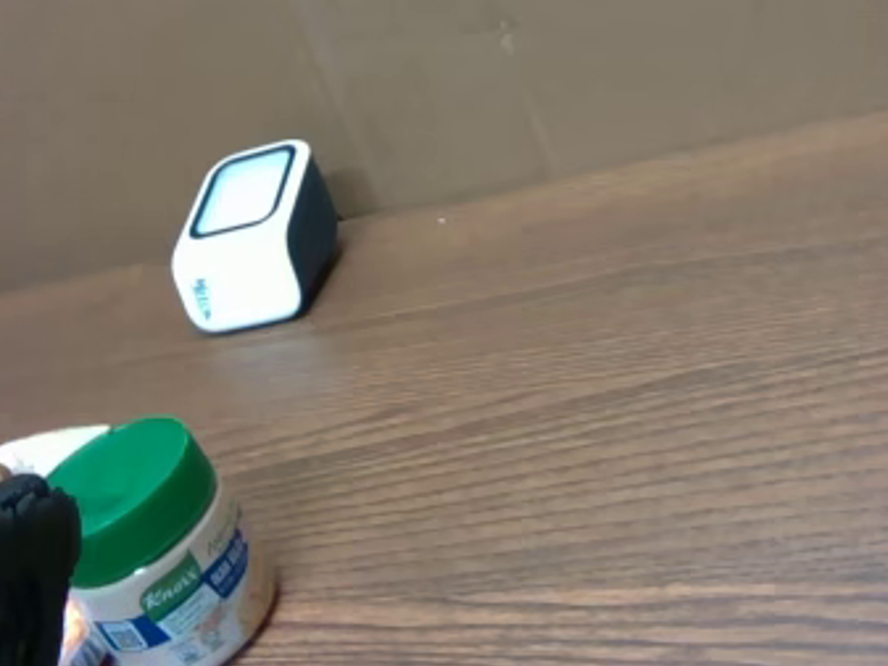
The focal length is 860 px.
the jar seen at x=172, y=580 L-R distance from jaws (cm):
12.4 to the left
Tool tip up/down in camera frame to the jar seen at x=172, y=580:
down
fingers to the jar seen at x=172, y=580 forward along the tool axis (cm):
15.1
